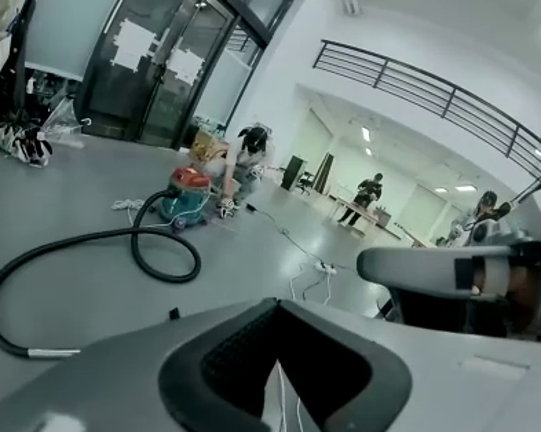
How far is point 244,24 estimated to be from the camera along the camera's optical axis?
8.815ft

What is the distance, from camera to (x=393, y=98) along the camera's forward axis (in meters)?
3.496

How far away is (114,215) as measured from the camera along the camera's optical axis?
1.225m

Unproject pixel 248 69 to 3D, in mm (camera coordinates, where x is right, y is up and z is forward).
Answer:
(-437, 2814, 3428)

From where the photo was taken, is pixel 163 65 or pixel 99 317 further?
pixel 163 65

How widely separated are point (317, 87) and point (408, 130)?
220.8 cm

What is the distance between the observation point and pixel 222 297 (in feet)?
3.722

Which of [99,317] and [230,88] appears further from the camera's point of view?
[230,88]

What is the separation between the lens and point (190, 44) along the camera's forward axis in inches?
91.63

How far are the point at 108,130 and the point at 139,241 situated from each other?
2.177 m

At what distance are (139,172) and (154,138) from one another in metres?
1.280

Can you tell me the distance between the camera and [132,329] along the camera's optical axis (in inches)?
28.21

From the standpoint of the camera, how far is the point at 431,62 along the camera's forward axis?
2.950 meters

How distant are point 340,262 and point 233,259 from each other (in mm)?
1458

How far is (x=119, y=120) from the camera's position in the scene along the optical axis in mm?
2285

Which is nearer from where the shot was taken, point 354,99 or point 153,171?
point 153,171

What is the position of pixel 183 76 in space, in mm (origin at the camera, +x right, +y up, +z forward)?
(-1318, 2079, 2592)

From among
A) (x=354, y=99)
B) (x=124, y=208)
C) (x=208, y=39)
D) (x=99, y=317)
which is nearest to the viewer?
(x=99, y=317)

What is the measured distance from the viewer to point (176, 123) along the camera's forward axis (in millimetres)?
3028

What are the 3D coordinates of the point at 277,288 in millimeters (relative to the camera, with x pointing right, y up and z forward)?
(48, -517, 1445)

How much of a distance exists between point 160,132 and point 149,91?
26.77 inches

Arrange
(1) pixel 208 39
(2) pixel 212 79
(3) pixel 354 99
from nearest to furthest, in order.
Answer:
(1) pixel 208 39 < (2) pixel 212 79 < (3) pixel 354 99

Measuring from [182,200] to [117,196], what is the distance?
0.564m
